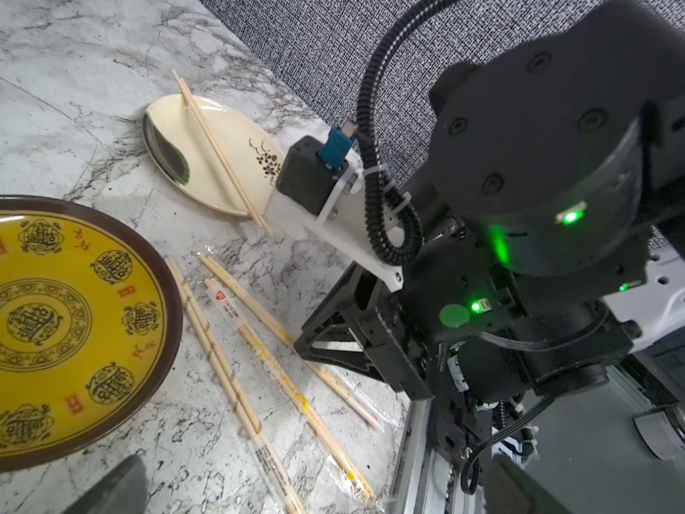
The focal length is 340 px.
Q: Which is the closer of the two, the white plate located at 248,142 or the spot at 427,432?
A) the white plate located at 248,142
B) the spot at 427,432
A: B
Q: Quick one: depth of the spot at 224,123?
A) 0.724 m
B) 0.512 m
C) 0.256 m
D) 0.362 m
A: D
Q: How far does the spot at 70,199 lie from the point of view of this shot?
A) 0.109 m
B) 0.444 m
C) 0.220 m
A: C
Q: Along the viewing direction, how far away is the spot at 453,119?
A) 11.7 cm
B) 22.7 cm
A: A
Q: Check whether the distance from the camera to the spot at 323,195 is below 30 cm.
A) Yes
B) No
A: A
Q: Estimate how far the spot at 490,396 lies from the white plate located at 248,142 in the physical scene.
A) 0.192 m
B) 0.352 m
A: B
